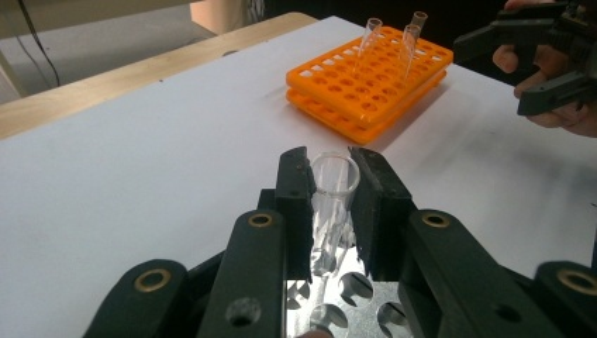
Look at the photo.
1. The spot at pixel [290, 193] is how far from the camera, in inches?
The spot at pixel [290, 193] sits about 3.2 inches away.
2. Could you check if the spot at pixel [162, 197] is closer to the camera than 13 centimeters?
no
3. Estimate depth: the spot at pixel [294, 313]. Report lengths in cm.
About 14.3 centimeters.
